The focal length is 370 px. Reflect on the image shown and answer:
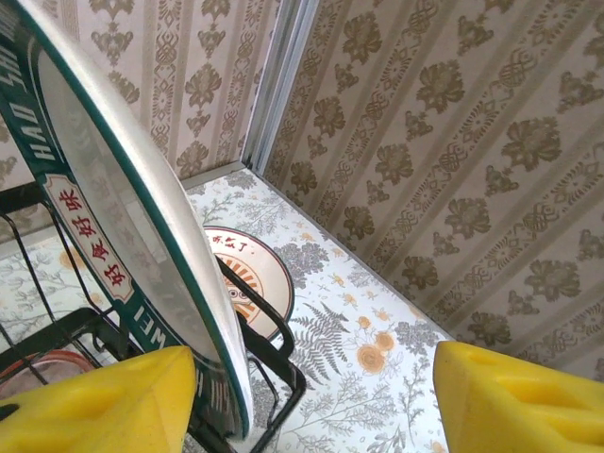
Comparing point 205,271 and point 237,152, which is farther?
point 237,152

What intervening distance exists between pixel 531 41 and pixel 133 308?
49.6 cm

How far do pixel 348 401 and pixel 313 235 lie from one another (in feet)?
0.921

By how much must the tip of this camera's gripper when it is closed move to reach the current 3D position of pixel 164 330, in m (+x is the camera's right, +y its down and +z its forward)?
(-0.084, 0.027, 0.121)

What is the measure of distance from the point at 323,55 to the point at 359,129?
0.437 ft

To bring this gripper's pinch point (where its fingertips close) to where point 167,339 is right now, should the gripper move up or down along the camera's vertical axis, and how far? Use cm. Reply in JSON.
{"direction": "down", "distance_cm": 3.1}

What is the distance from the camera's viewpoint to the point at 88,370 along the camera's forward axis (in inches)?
9.28

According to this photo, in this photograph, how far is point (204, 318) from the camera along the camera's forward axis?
0.287ft

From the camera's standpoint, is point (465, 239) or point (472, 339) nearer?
point (465, 239)

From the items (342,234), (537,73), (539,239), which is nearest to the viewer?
(537,73)

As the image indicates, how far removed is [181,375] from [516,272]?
1.852 ft

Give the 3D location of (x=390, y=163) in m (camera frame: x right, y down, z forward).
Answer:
(0.137, -0.102, 0.594)

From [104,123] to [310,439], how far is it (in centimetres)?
42.5

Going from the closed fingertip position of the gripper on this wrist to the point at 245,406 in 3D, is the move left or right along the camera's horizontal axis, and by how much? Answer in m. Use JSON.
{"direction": "left", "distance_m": 0.019}

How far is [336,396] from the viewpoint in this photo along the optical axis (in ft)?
1.487

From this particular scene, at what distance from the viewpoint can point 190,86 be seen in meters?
0.537

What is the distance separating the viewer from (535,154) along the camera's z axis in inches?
18.24

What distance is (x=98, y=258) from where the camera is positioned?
23.3 cm

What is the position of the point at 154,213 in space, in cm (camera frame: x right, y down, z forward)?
(-3.2, -0.3, 7.8)

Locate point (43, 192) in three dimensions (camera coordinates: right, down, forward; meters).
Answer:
(-0.158, -0.021, 0.220)

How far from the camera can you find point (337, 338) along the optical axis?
0.513 m

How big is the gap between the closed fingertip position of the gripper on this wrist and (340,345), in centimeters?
43.4

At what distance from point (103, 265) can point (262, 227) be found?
1.275 ft

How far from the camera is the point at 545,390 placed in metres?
0.069

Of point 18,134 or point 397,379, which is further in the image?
point 397,379

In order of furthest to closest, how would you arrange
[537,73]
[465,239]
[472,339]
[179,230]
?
[472,339], [465,239], [537,73], [179,230]

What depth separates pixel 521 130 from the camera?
463mm
